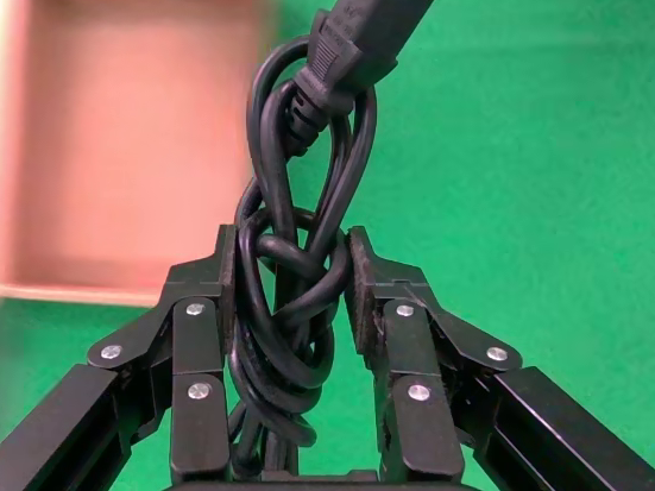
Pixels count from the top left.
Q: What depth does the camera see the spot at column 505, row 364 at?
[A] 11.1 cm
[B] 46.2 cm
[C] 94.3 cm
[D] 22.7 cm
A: A
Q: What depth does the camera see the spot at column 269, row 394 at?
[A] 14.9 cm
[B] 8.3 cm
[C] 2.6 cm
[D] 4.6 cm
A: A
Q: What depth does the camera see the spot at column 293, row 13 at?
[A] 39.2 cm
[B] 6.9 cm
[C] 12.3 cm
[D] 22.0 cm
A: A
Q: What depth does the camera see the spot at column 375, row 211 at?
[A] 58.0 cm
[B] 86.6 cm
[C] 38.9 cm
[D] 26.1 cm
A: C
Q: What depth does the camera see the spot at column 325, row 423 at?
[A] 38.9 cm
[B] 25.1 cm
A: A
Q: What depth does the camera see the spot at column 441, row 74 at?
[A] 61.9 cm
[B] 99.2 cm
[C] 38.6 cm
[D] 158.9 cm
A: C
